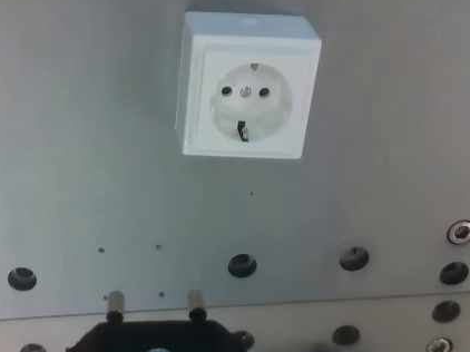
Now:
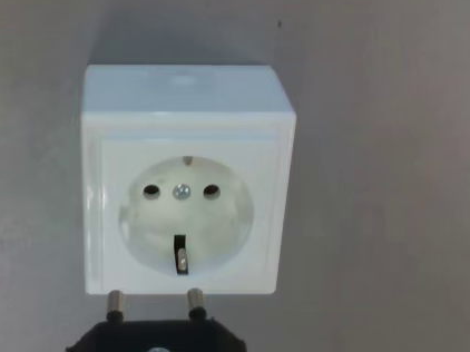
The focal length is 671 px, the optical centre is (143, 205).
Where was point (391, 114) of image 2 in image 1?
[378, 53]
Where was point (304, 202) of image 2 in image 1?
[318, 112]
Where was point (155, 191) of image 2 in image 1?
[229, 91]
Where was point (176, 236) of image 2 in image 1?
[239, 122]
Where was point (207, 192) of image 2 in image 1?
[261, 93]
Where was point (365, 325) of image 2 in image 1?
[354, 203]
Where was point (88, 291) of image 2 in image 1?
[184, 152]
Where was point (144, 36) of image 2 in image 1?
out of view
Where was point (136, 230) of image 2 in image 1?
[216, 114]
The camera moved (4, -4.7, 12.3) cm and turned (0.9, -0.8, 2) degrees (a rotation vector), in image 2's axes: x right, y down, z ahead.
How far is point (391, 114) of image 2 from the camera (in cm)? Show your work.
Match in image 1: (378, 53)
Lens distortion: small
Without the rotation = (378, 53) rotated by (-0.9, 0.8, -2) degrees = (382, 55)
Disparity in y = 55 - 114 = -59 px
Pixels from centre = 55 - 205 = -150 px
Depth = (focal length × move down - pixels from centre × move ahead) / disparity = (671 × (-4.7) - (-150) × 12.3) / (-59) = (-3153.7 - (-1845)) / (-59) = -1308.7 / (-59) = 22.2 cm
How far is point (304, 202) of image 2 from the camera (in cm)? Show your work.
Match in image 1: (318, 112)
Lens distortion: small
Without the rotation = (318, 112) rotated by (-0.9, 0.8, -2) degrees = (324, 116)
Disparity in y = 116 - 202 = -86 px
Pixels from centre = 116 - 205 = -89 px
Depth = (focal length × move down - pixels from centre × move ahead) / disparity = (671 × (-4.7) - (-89) × 12.3) / (-86) = (-3153.7 - (-1094.7)) / (-86) = -2059 / (-86) = 23.9 cm
